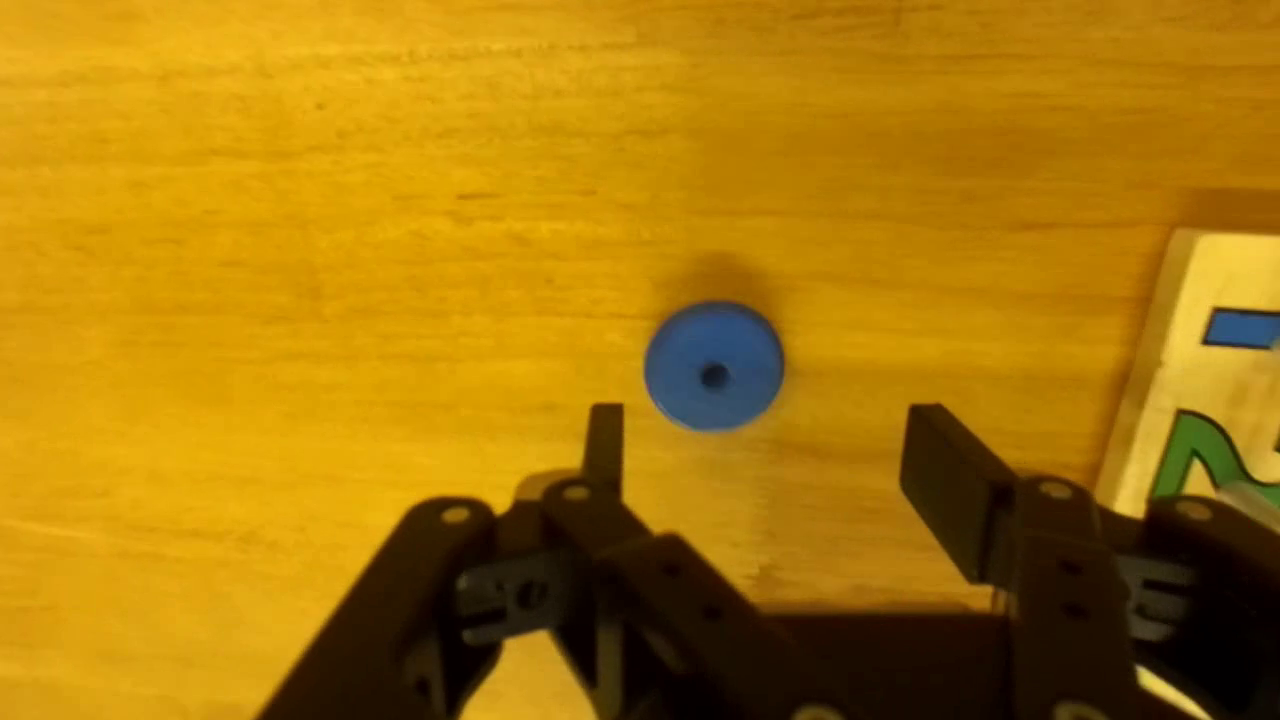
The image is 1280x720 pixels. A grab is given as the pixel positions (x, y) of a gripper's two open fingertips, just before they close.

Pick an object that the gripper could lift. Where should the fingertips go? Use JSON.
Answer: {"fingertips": [[609, 346], [823, 373]]}

